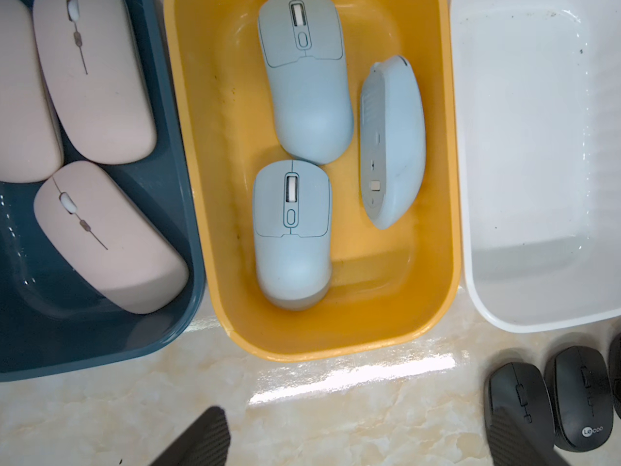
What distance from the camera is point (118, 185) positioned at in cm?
25.9

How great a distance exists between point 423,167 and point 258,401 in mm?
227

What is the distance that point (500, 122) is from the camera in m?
0.26

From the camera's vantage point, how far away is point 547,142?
0.841ft

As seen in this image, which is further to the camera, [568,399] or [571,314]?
[568,399]

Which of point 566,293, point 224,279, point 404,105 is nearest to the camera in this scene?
point 404,105

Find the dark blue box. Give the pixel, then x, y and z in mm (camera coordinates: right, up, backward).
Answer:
[51, 361], at (-152, -73, -221)

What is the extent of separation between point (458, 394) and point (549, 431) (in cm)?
8.4

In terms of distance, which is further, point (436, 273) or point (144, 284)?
point (144, 284)

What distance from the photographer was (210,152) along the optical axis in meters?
0.23

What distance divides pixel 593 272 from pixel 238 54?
1.092 feet

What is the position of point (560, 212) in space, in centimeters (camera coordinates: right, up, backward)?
(22.5, 1.8, -26.2)

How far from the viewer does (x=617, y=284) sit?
0.22 m

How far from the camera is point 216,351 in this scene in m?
0.28

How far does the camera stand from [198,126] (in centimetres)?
21.1

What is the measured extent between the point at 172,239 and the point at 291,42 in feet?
0.53

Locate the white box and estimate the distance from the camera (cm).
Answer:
[560, 318], 21.1 cm

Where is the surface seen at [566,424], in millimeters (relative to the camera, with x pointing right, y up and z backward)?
(231, -162, -257)

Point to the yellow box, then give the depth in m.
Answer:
(338, 346), 0.215 m

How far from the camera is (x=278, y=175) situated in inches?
9.57
